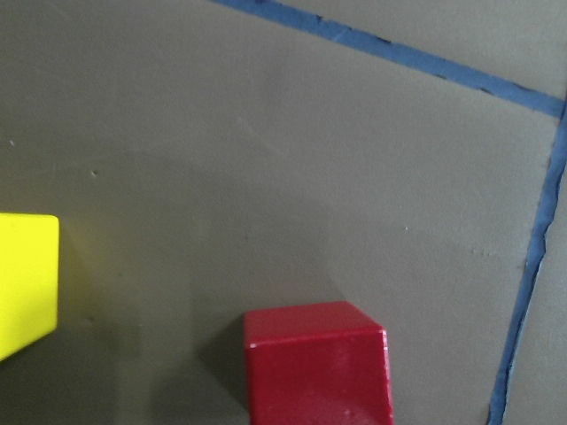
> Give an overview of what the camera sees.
The camera looks down at a flat grey surface with two strips of blue tape meeting near the right edge. A red block sits at the bottom of the view, and part of a yellow block shows at the left edge.
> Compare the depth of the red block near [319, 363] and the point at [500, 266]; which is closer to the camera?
the red block near [319, 363]
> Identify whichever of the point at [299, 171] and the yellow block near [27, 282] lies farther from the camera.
the point at [299, 171]
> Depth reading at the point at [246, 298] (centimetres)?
about 18.9 cm
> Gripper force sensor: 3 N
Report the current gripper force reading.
The gripper force sensor reads 3 N.
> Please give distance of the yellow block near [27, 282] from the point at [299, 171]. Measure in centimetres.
about 11.9 cm
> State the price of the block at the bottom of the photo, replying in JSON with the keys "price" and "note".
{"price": null, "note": "The price can't be told from the photo."}
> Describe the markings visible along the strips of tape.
Small dark marks along the edges
